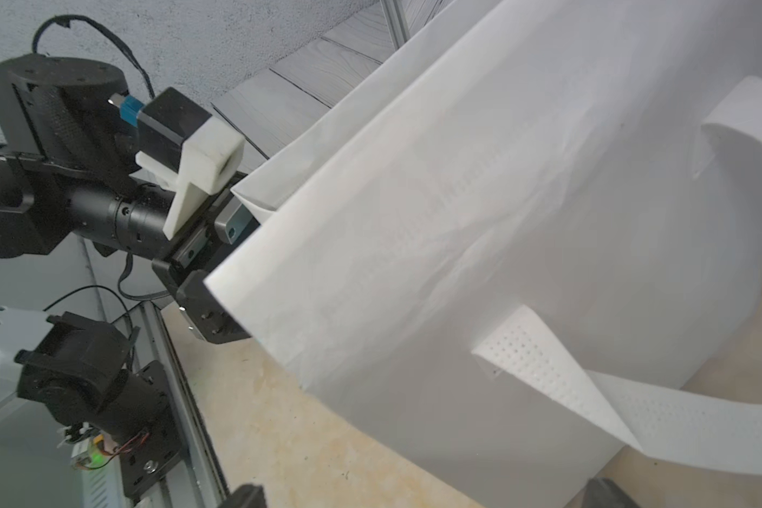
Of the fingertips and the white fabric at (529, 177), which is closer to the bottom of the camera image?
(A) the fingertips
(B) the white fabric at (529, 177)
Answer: A
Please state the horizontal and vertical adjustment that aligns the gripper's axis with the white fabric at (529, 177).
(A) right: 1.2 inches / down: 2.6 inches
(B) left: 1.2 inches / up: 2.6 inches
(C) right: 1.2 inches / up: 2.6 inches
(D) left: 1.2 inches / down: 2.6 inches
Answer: C
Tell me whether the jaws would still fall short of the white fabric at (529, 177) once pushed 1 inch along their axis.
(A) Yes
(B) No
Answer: A
